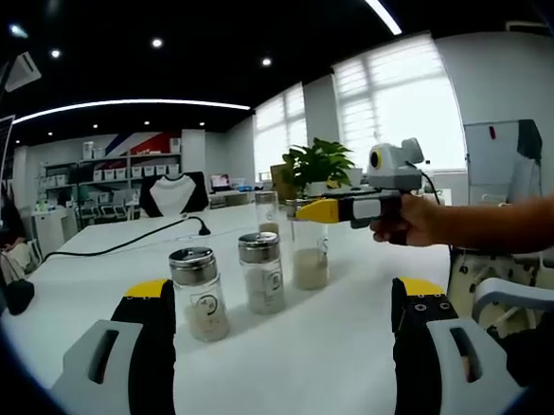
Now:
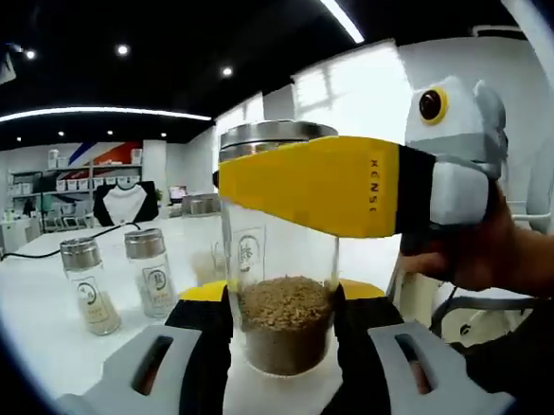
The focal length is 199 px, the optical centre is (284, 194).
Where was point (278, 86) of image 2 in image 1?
[318, 76]
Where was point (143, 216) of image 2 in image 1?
[192, 206]
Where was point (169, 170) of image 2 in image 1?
[209, 158]
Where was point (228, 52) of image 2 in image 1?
[266, 44]
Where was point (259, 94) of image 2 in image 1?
[299, 84]
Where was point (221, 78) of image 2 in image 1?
[259, 68]
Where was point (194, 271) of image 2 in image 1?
[297, 267]
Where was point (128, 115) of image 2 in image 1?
[164, 105]
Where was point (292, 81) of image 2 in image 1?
[332, 70]
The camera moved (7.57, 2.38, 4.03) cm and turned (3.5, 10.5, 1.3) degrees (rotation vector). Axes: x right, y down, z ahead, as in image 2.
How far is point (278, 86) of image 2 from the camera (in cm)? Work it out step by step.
Match in image 1: (318, 76)
Lens distortion: too large to triangulate
Depth ~ 292.0 cm
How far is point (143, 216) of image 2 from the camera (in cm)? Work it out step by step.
Match in image 1: (192, 206)
Lens distortion: too large to triangulate
Depth ~ 95.3 cm
